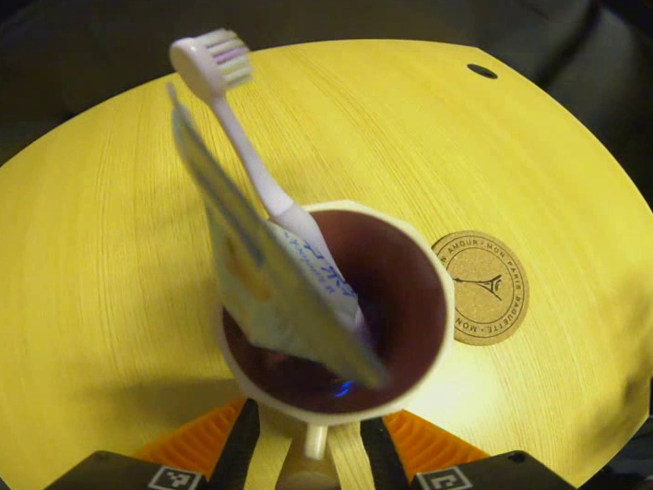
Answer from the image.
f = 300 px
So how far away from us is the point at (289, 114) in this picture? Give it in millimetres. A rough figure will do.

265

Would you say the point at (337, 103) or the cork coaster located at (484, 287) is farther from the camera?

point at (337, 103)

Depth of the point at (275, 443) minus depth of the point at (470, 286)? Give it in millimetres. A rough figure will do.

-54

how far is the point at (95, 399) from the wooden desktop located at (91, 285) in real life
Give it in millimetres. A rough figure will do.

102

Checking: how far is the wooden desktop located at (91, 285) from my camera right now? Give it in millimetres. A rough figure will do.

178

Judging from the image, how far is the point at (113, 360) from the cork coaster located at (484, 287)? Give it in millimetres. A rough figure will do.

278

